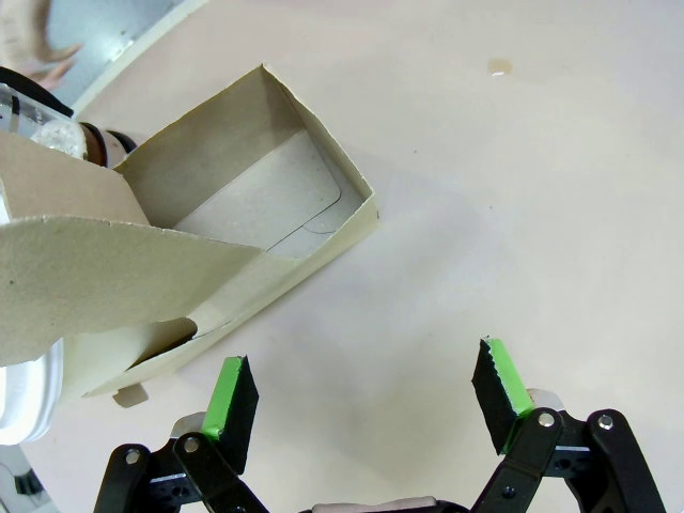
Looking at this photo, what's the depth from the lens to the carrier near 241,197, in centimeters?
25.6 centimeters

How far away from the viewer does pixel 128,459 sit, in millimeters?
81 millimeters

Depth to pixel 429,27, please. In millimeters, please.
244 millimeters

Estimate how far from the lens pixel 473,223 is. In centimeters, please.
23.3 centimeters

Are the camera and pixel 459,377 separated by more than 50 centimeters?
No

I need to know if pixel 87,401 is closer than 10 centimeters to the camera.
No

